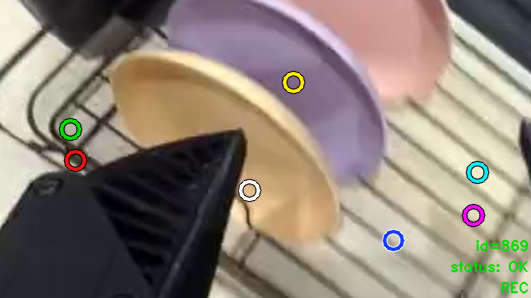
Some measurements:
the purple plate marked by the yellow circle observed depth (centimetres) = 40.6
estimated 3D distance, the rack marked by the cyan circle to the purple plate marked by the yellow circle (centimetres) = 20.2
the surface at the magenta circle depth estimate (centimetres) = 50.0
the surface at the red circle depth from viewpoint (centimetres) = 47.3
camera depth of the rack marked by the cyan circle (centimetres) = 50.7
